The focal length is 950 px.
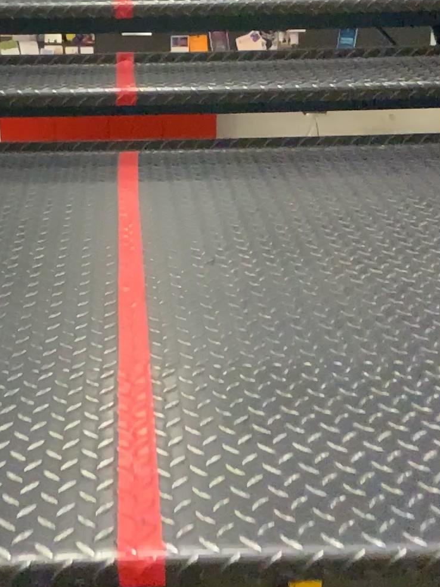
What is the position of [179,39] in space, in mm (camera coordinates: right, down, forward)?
(-113, -718, 2654)

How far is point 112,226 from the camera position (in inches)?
74.3

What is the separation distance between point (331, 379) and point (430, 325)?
0.24 m

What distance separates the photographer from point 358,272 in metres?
1.69

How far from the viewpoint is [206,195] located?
206cm

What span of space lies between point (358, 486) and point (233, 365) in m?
0.31

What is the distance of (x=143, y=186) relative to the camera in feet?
6.95

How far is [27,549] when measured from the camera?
1025 millimetres

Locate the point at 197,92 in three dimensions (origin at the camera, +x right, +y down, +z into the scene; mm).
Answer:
(-58, -527, 2481)

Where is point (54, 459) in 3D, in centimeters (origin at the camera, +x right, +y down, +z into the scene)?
(-20, 20, 115)

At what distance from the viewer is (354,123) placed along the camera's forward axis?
247cm

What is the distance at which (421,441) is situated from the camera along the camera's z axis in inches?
47.9

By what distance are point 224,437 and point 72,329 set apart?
0.37m

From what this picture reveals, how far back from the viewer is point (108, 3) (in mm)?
2749

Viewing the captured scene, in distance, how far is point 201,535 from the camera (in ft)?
3.42
